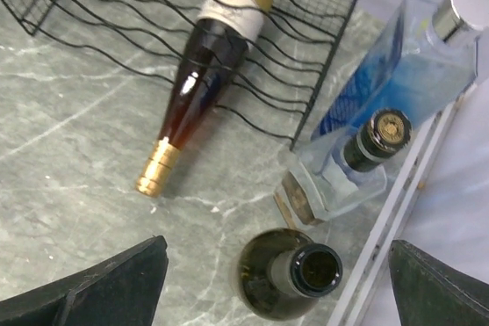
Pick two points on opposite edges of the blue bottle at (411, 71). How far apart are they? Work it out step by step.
Physical size ≈ 7.8 cm
Endpoints: (373, 45), (453, 99)
Apparent size = √((453 − 373)² + (99 − 45)²) = 97 px
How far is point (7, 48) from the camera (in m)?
0.474
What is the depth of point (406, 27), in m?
0.260
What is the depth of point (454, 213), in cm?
46.1
